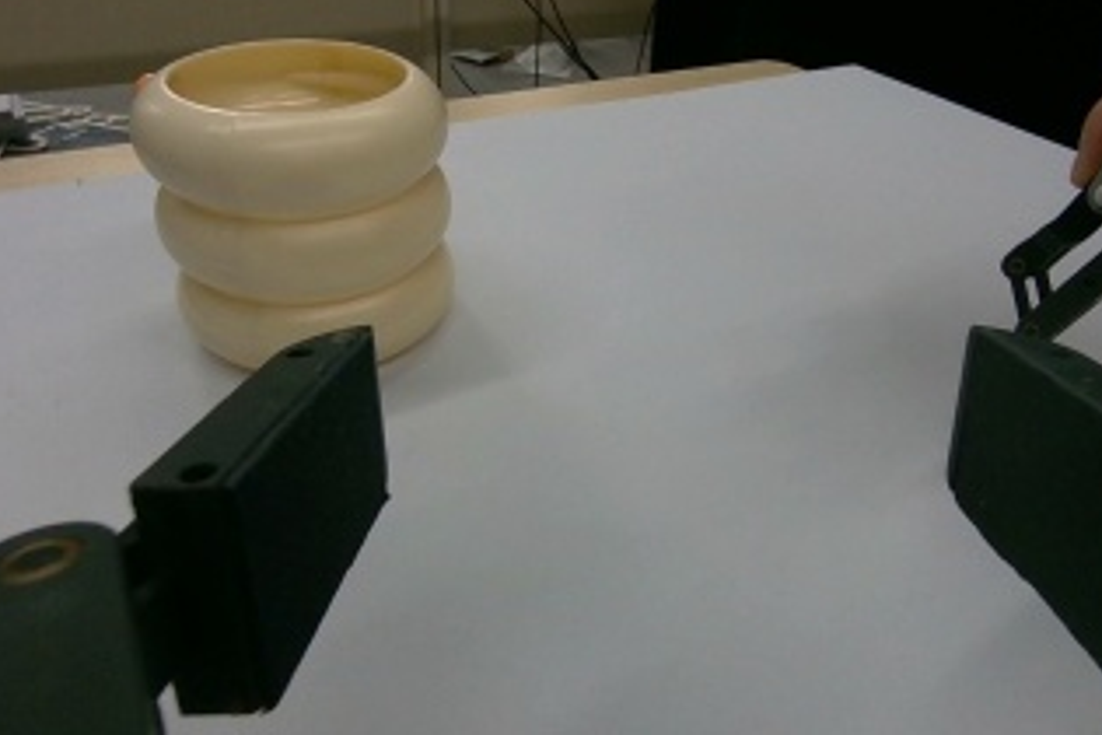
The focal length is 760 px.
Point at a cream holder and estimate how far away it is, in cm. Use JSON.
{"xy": [285, 131], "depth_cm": 22.4}
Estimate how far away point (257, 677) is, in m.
0.069
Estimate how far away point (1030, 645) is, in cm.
20.9
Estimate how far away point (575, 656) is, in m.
0.195
